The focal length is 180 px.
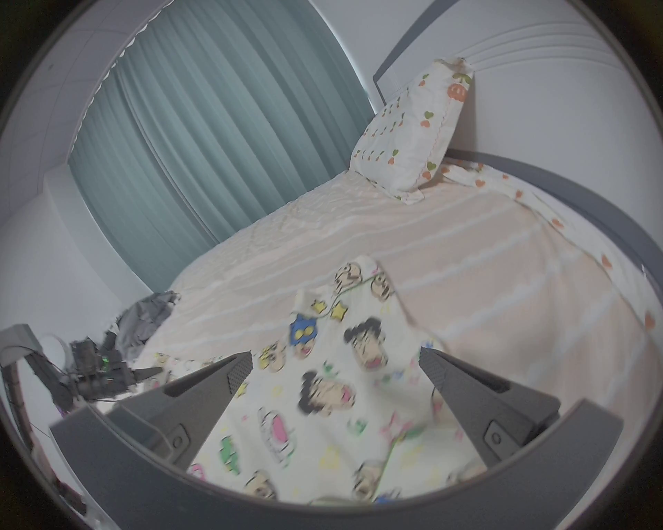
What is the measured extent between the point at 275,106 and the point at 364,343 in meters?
1.485

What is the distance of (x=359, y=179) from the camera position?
2.247 ft

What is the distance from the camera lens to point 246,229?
3.626 feet

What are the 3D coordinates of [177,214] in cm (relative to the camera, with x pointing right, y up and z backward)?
(-143.1, 47.6, -131.4)

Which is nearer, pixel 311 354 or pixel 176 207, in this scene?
pixel 311 354

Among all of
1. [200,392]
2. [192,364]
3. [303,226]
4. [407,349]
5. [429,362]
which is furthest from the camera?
[303,226]

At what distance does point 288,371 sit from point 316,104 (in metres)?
1.508

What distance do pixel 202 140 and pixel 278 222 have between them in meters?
1.105

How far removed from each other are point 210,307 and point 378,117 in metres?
1.007

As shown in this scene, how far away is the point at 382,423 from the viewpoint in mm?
105

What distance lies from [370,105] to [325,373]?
1542 millimetres

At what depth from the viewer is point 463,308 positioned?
162 mm

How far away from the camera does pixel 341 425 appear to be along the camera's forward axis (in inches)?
4.64

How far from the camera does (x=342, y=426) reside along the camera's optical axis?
0.385ft

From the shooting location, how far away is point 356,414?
12.1 cm

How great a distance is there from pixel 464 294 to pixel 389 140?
0.493 metres

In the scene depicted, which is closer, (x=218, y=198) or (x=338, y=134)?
(x=338, y=134)

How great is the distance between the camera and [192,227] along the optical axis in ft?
4.608

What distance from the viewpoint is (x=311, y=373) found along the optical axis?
0.563ft

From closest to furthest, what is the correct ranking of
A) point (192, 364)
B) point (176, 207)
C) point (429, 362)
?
point (429, 362)
point (192, 364)
point (176, 207)

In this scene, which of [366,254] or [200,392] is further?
[366,254]

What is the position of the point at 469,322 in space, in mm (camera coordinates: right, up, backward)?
(140, -58, -147)

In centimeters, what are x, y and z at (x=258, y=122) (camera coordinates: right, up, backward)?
(-52.0, 101.9, -100.9)
